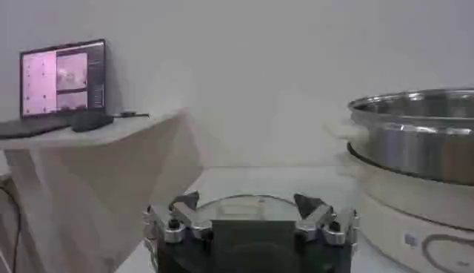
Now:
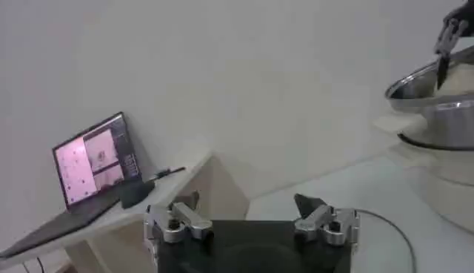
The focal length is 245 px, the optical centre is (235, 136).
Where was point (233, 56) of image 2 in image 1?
[232, 22]
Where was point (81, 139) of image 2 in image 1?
[54, 53]
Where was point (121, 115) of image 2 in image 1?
[103, 43]
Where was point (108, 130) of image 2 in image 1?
[85, 54]
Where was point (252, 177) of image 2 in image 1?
[212, 146]
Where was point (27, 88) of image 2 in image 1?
out of view
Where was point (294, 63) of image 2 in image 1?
[287, 50]
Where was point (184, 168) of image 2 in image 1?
[148, 115]
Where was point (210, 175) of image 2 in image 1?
[174, 132]
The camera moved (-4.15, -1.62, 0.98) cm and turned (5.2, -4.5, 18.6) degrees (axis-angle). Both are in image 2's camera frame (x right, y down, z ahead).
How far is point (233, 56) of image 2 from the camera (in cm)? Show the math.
Same point in image 1: (232, 22)
Lens distortion: small
With the camera's turn undone = (232, 22) rotated by (-5.2, 4.5, -18.6) degrees = (219, 52)
Shift in x = 219 - 233 = -14 px
Pixels from centre = 219 - 235 = -16 px
Depth = (focal length * move right - pixels from centre * move ahead) / shift = (245 * (-4.15) - (-16) * 0.98) / (-14) = (-1016.75 - (-15.68)) / (-14) = -1001.07 / (-14) = 71.5 cm
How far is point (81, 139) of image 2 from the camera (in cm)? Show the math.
Same point in image 1: (54, 53)
Lens distortion: small
With the camera's turn undone = (54, 53) rotated by (-5.2, 4.5, -18.6) degrees = (72, 135)
Shift in x = 72 - 81 = -9 px, too small to triangulate
Depth by eye ≈ 88.9 cm
